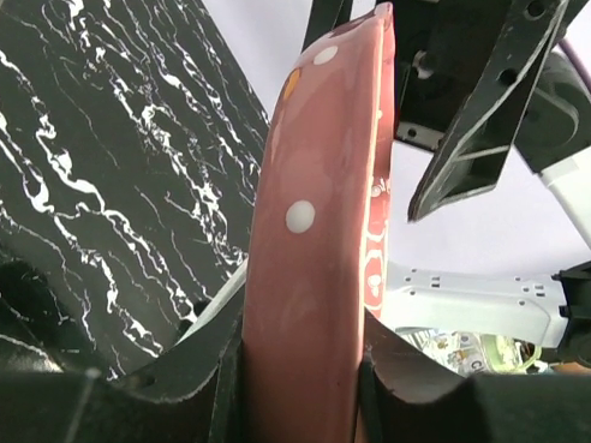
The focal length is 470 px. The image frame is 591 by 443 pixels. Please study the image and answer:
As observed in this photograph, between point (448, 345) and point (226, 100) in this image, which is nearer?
point (226, 100)

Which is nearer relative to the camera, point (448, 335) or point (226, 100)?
point (226, 100)

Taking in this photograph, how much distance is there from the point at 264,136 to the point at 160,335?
38.8cm

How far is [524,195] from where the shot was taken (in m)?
0.722

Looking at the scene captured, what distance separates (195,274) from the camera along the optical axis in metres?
0.514

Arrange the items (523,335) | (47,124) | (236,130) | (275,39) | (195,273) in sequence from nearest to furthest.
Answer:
(47,124) → (523,335) → (195,273) → (236,130) → (275,39)

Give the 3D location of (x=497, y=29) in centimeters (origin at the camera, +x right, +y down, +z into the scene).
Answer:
(10.2, -9.7, 23.6)

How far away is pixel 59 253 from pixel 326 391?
1.212 ft

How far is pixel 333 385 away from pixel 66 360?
1.141ft

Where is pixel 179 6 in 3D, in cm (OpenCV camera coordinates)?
(-16.3, -30.2, 66.7)

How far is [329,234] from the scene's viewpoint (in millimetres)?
87

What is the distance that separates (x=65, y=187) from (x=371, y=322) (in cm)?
38.8

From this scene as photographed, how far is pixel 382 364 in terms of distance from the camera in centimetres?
8.1

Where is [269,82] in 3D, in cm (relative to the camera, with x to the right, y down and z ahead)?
(-4.1, -22.4, 76.2)

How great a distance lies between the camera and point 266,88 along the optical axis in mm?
768

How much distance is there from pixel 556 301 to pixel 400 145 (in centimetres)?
37.4

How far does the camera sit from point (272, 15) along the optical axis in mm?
720

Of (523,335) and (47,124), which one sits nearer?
(47,124)

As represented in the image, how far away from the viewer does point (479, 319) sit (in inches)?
18.58

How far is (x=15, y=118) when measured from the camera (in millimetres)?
403

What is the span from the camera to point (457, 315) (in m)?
0.478

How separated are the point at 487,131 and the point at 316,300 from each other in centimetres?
19.7

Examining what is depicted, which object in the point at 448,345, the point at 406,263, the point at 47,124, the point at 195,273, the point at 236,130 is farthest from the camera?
the point at 448,345
